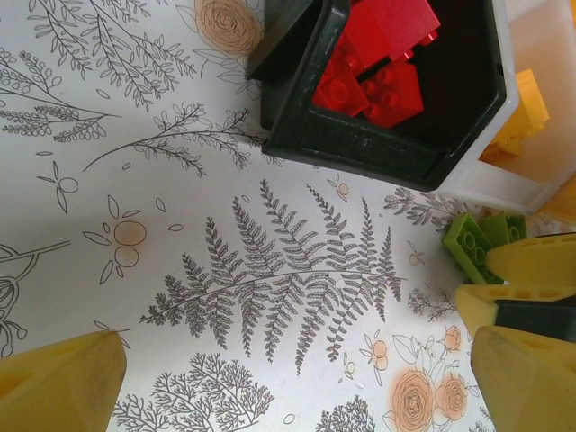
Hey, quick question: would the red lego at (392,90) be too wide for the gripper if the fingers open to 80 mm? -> No
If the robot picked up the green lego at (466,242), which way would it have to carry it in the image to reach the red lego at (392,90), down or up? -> Up
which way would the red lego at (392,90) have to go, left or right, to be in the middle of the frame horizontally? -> Left
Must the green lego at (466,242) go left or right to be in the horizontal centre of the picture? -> Left
